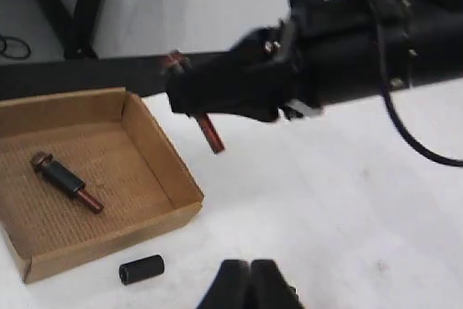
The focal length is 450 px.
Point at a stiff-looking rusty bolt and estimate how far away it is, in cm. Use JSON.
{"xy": [51, 169], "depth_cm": 39.5}
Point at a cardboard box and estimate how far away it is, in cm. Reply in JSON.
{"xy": [103, 132], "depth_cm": 46.5}
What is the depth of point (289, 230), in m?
0.49
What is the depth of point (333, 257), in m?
0.49
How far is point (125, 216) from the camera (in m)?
0.41
